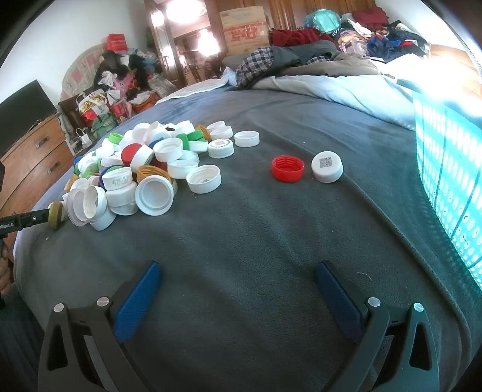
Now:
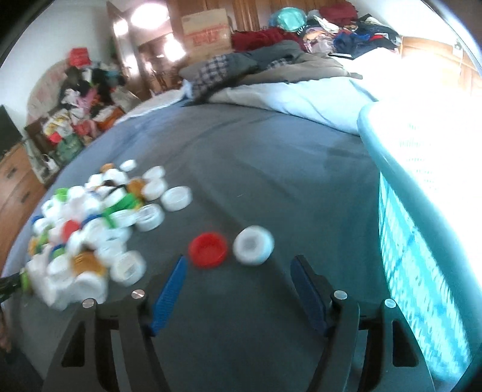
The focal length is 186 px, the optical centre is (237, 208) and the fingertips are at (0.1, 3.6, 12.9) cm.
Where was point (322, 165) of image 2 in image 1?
[366, 135]
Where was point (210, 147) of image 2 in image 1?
[267, 114]
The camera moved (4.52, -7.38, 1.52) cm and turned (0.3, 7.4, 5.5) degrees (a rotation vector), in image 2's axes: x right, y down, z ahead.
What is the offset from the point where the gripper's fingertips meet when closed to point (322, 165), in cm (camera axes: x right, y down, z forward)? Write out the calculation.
Same point in image 1: (366, 135)
Lens distortion: too large to triangulate
Estimated depth ~ 24.1 cm
Right of the camera ~ 12.1 cm
Down from the camera ~ -6.2 cm
Offset = (right, down, depth) - fingertips = (12.1, -6.2, 24.1) - (0.1, 3.6, 12.9) = (12.0, -9.8, 11.2) cm
Is that point where the fingertips would close? no
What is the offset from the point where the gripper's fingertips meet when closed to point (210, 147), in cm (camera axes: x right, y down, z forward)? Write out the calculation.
Same point in image 1: (267, 114)
Lens distortion: too large to triangulate
Estimated depth ~ 31.3 cm
Right of the camera ~ -4.8 cm
Down from the camera ~ -10.7 cm
Offset = (right, down, depth) - fingertips = (-4.8, -10.7, 31.3) - (0.1, 3.6, 12.9) = (-4.9, -14.3, 18.4) cm
Is that point where the fingertips would close? no
